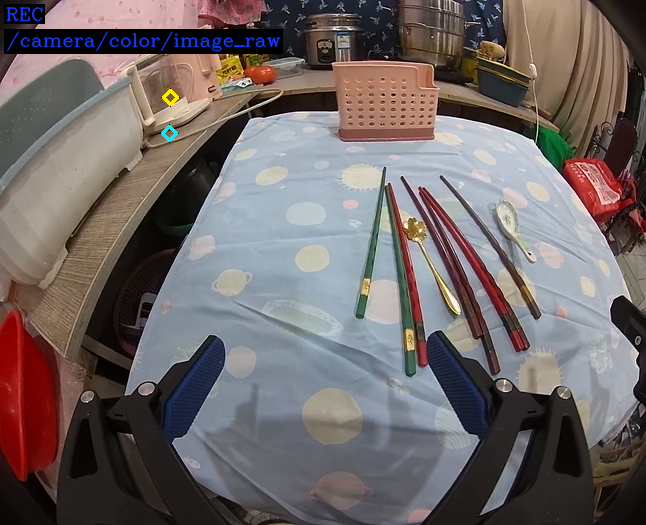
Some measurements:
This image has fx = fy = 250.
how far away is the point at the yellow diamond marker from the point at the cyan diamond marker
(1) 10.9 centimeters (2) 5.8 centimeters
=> (1)
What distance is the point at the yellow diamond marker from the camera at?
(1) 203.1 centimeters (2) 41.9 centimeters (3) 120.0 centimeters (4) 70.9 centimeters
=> (2)
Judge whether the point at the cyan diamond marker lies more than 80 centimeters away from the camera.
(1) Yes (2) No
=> (2)
